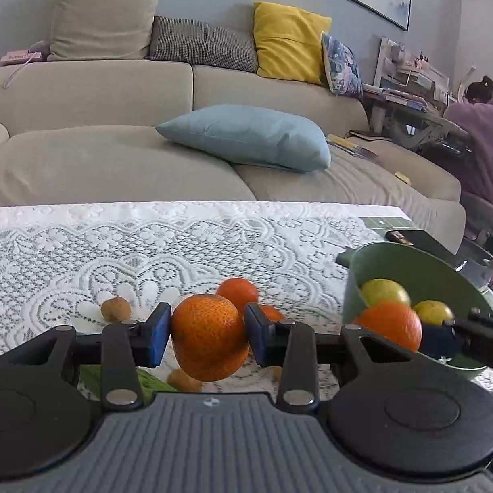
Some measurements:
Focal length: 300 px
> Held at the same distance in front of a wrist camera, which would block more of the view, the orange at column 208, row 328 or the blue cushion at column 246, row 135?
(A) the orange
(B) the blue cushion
B
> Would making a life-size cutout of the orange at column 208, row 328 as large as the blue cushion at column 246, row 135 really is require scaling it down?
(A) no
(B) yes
A
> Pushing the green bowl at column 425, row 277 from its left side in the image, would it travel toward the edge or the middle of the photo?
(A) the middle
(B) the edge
B
